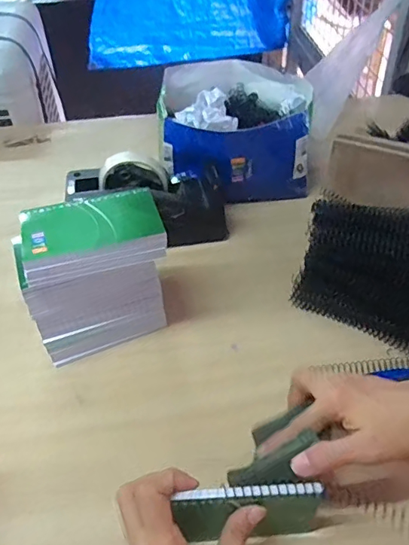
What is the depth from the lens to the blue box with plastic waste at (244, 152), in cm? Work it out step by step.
Opposite edges: (159, 131), (308, 131)
Physical size across the view ≈ 22.2 cm
Size in the image = 308 - 159 = 149 px
Focal length ≈ 480 px
Distance from the camera = focal length × physical size / size in the image = 480 × 22.2 / 149 = 71.5 cm
